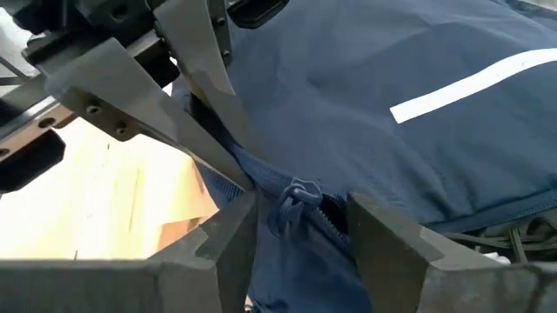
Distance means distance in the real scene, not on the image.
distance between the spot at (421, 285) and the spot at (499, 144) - 14 cm
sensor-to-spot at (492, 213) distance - 14 cm
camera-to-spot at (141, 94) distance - 11 cm
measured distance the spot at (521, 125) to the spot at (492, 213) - 6 cm
